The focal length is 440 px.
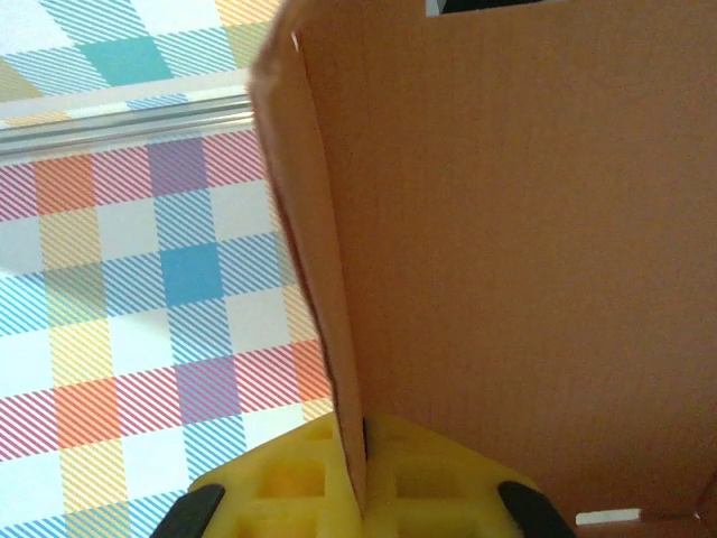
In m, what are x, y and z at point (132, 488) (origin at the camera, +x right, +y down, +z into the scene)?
(-0.313, 0.309, 0.619)

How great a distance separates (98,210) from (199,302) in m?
0.216

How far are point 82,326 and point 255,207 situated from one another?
1.025 ft

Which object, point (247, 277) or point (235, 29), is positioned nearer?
point (235, 29)

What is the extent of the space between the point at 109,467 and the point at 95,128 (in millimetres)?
505

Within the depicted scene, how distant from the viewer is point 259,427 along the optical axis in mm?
641

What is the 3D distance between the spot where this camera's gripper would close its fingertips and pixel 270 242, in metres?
0.610

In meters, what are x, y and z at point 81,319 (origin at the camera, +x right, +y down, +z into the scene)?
(-0.406, 0.074, 0.651)

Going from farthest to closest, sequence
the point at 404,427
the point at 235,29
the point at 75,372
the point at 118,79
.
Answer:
the point at 75,372 > the point at 118,79 > the point at 235,29 > the point at 404,427

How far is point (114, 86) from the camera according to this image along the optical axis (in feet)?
1.997

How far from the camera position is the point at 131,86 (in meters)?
0.615

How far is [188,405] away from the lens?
2.100 feet

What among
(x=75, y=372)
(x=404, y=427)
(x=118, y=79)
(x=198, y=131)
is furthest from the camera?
(x=198, y=131)

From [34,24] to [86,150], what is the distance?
0.763 ft

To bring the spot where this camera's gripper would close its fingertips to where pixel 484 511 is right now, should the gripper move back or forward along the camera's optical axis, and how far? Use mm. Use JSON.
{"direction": "back", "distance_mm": 36}

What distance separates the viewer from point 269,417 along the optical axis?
644 mm

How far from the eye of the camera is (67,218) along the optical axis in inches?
26.45

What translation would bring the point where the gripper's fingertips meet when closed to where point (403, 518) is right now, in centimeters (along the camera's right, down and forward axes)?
(0.5, -0.3, -3.5)

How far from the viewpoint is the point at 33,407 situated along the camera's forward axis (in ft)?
2.065

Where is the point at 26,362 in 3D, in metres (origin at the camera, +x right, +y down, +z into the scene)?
(-0.479, 0.135, 0.638)

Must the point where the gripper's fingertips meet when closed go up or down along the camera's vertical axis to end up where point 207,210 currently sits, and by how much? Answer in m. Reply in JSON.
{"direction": "up", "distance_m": 0.129}

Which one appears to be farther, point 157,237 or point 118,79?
point 157,237

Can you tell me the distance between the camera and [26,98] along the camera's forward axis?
598 mm

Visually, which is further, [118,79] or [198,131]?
[198,131]

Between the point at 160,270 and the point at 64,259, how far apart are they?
0.147 metres

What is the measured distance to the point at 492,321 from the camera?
97 mm
